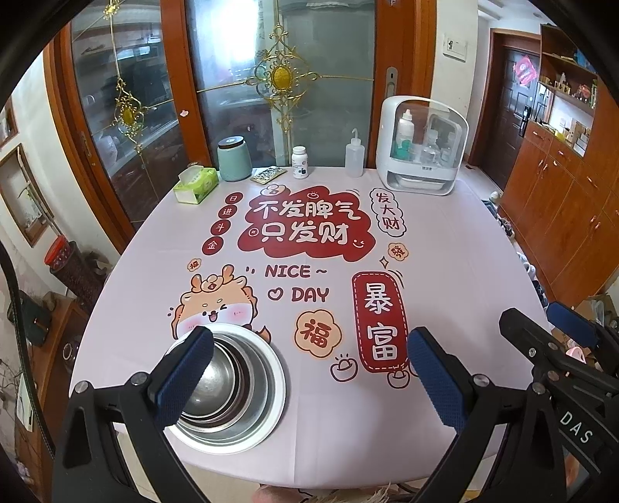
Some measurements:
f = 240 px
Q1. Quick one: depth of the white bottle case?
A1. 59.8 cm.

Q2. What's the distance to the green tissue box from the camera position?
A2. 65.6 cm.

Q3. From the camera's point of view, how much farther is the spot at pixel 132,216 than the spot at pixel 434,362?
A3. 100.9 cm.

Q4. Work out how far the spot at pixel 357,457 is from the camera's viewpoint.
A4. 25.8 cm.

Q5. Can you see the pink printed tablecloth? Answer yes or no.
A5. Yes.

